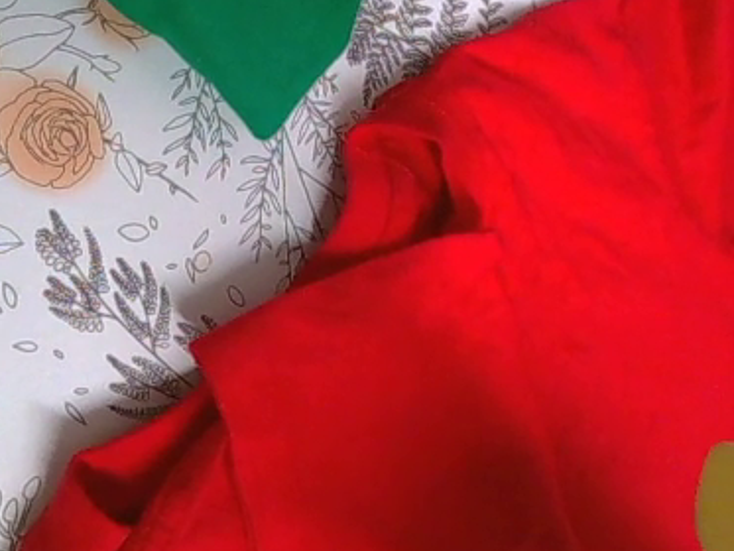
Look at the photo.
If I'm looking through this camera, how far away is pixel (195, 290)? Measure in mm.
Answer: 220 mm.
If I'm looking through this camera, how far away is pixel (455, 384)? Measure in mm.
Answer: 268 mm.
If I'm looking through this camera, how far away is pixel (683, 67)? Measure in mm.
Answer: 383 mm.
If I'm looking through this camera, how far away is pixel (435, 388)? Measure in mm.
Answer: 263 mm.
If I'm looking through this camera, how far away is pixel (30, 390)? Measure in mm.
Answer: 192 mm.
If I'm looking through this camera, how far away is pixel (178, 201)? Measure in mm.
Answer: 211 mm.
